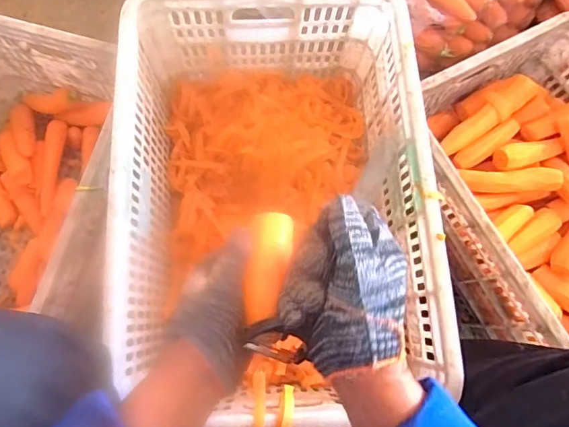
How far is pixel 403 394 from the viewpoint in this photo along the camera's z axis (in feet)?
1.003

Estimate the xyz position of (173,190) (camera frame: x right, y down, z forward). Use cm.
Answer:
(-21.9, -4.5, 84.8)

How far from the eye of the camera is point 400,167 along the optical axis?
2.180ft

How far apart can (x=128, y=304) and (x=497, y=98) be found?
2.252 feet

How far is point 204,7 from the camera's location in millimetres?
671

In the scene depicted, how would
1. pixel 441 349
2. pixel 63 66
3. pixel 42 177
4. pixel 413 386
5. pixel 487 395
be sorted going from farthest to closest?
pixel 42 177, pixel 63 66, pixel 441 349, pixel 487 395, pixel 413 386

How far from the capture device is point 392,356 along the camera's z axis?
0.309 meters

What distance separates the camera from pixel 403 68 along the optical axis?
64.4 cm

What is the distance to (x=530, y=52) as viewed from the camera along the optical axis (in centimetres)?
80.3

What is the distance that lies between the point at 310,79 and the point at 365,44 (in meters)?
0.137

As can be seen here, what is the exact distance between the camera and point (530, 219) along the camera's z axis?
0.738 m

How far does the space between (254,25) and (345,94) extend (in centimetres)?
25.9

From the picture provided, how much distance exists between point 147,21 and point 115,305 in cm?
44.2

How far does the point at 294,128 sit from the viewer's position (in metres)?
0.829

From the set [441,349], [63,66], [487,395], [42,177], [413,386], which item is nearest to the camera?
[413,386]

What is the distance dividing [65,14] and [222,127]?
0.518 m

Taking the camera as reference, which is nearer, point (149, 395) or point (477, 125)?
point (149, 395)

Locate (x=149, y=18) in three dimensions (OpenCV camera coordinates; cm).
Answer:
(-21.5, -30.9, 66.9)

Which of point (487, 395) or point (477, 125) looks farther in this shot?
point (477, 125)

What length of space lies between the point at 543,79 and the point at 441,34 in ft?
0.699

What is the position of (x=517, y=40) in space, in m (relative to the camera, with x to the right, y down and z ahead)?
(0.372, -0.277, 0.705)

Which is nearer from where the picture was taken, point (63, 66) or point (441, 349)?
point (441, 349)

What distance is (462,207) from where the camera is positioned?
0.658 meters
